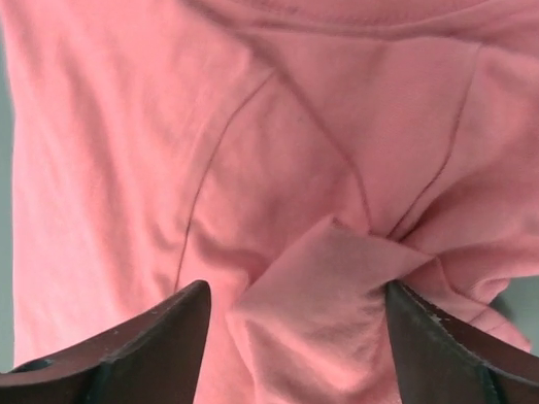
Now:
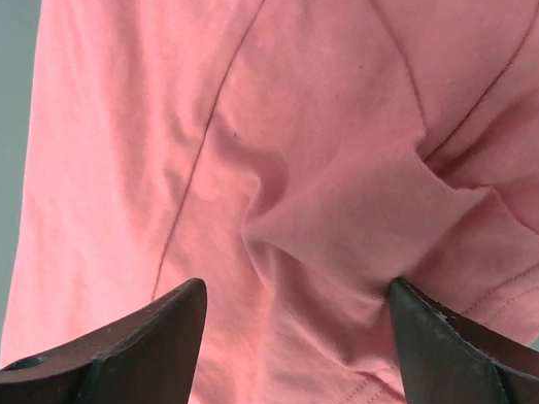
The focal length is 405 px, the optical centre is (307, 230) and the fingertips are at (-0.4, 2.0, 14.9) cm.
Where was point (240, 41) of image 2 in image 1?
[208, 162]
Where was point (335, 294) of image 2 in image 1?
[316, 367]
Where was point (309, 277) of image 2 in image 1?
[290, 357]
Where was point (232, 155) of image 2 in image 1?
[214, 256]
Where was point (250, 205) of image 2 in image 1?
[235, 295]
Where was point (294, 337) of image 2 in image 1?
out of view
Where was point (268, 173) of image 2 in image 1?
[248, 267]
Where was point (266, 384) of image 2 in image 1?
out of view
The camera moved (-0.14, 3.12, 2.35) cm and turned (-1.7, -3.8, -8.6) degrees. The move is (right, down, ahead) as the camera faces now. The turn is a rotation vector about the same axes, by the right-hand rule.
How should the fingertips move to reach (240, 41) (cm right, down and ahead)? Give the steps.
Match in image 1: (208, 162)
Lens distortion: small
With the camera's turn undone = (208, 162) rotated by (1.7, 3.8, 8.6) degrees = (247, 139)
Shift in y = 139 - 41 = 98 px
Pixels from centre = 139 - 230 = -91 px
Depth = (focal length * move down - pixels from centre * move ahead) / shift = (405 * 3.12 - (-91) * 2.35) / 98 = (1263.6 - (-213.85)) / 98 = 1477.45 / 98 = 15.1 cm
Right of the camera = (x - centre x) * depth / focal length = (240 - 307) * 15.1 / 405 = -2.5 cm
Down from the camera = (y - centre y) * depth / focal length = (41 - 230) * 15.1 / 405 = -7.0 cm
From the fingertips = (right, down, depth) - fingertips = (-2.5, -7.0, 15.1) - (-0.4, 2.0, 14.9) = (-2.1, -9.0, 0.2) cm
If I closed now, would that point be between the fingertips? no
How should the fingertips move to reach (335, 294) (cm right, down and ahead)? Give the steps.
Match in image 1: (316, 367)
Lens distortion: small
With the camera's turn undone = (316, 367) rotated by (1.7, 3.8, 8.6) degrees = (323, 356)
Shift in y = 356 - 294 = 62 px
Pixels from centre = 356 - 230 = 126 px
Depth = (focal length * move down - pixels from centre * move ahead) / shift = (405 * 3.12 - 126 * 2.35) / 62 = (1263.6 - 296.1) / 62 = 967.5 / 62 = 15.6 cm
Right of the camera = (x - centre x) * depth / focal length = (335 - 307) * 15.6 / 405 = 1.1 cm
Down from the camera = (y - centre y) * depth / focal length = (294 - 230) * 15.6 / 405 = 2.5 cm
From the fingertips = (right, down, depth) - fingertips = (1.1, 2.5, 15.6) - (-0.4, 2.0, 14.9) = (1.5, 0.5, 0.7) cm
If I closed now, would that point be between the fingertips? yes
